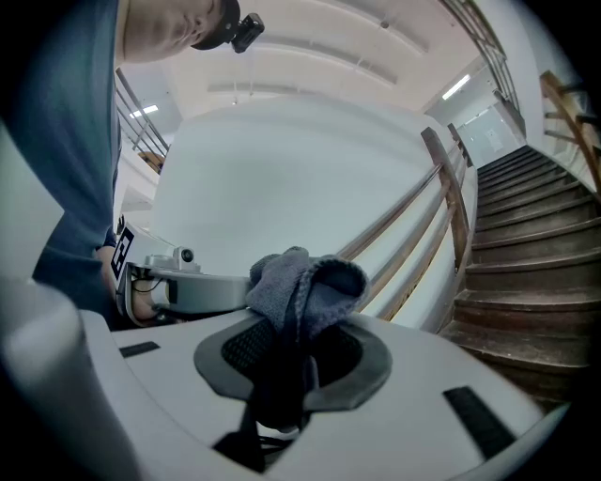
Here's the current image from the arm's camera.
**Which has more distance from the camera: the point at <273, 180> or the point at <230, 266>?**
The point at <273, 180>

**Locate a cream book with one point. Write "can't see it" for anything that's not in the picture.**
can't see it

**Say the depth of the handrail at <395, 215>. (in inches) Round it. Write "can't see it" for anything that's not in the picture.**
23 in

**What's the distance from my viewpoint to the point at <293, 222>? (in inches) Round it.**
22 in

